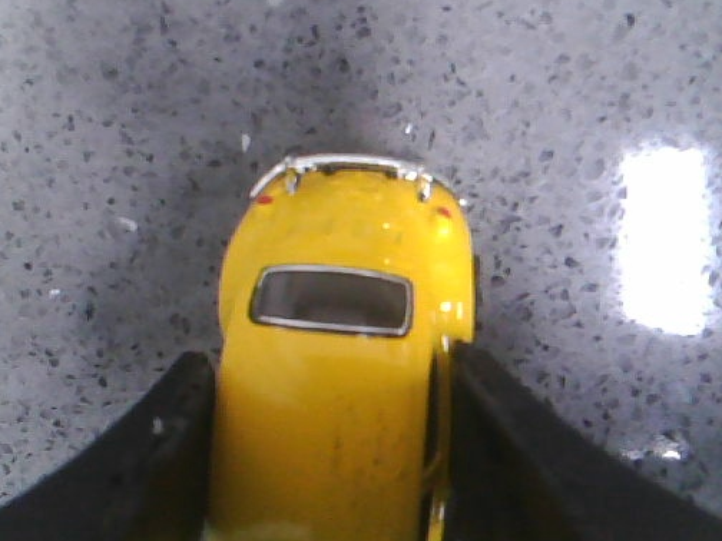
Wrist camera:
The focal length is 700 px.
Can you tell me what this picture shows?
A yellow toy car sits between two dark, blurry gripper fingers on a speckled grey surface.
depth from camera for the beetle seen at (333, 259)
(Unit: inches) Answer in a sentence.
The picture puts the beetle seen at (333, 259) at a depth of 4.3 in.
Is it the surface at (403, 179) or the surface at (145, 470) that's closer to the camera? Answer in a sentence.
When the surface at (403, 179) and the surface at (145, 470) are compared by distance to the camera, the closer is the surface at (145, 470).
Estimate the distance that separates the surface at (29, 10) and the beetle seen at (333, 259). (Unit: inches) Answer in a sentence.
Measured in 3D, the distance from the surface at (29, 10) to the beetle seen at (333, 259) is 3.6 in.
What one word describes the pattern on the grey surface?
Speckled
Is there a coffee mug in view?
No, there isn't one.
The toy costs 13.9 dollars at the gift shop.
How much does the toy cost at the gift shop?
It costs 13.9 dollars.
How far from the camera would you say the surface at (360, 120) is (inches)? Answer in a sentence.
The surface at (360, 120) is at a depth of 5.5 in.
